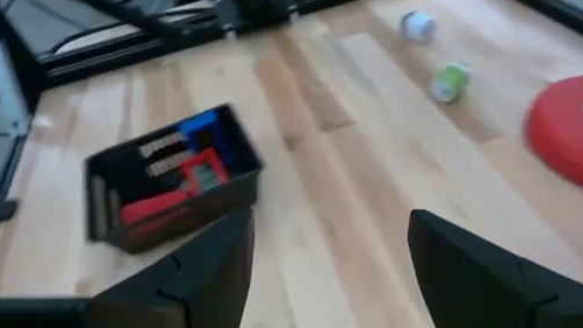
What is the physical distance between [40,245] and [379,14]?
54.4cm

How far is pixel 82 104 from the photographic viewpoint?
54.8cm

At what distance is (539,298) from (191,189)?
343 millimetres

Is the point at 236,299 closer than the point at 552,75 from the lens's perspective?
Yes

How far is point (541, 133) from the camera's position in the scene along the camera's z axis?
34.7cm

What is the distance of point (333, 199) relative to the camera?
35.8 cm

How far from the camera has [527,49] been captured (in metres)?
0.468

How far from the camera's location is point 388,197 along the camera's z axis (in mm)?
348

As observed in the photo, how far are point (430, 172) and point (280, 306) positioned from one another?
0.612ft

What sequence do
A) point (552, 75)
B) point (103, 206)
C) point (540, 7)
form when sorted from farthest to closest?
point (540, 7), point (552, 75), point (103, 206)

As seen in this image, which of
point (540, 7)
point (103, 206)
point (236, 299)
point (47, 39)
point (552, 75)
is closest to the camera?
point (236, 299)

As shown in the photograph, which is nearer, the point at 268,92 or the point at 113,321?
the point at 113,321

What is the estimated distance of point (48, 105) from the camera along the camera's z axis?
561 millimetres

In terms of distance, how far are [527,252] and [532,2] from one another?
416 millimetres

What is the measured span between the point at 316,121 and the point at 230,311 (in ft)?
1.202

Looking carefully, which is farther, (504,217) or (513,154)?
(513,154)

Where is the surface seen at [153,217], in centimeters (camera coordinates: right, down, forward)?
(-11.4, 4.4, 31.6)

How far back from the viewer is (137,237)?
0.328 m

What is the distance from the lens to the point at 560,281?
0.210 feet

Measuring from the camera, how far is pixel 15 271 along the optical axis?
36.0 centimetres

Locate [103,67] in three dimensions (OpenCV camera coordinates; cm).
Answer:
(-29.6, -15.3, 59.7)

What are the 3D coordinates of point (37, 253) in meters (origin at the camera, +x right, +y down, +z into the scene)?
(-0.247, 0.087, 0.370)

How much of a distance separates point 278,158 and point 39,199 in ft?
0.893
